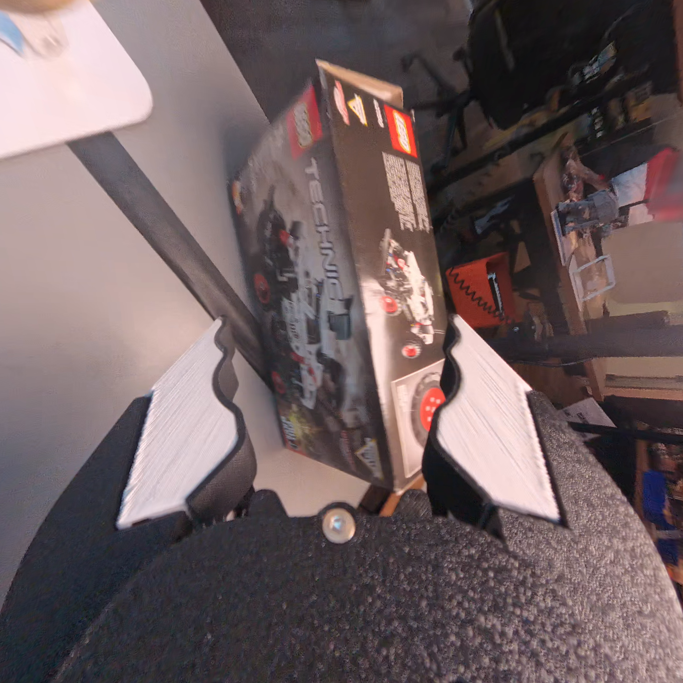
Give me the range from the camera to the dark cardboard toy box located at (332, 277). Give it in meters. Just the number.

0.184

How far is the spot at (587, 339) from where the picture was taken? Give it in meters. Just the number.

0.256

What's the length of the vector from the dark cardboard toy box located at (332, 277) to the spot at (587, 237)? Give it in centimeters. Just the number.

164.5

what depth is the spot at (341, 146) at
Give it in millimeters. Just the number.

168

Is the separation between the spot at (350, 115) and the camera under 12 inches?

Yes.

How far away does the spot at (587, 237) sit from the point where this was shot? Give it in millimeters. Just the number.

1305

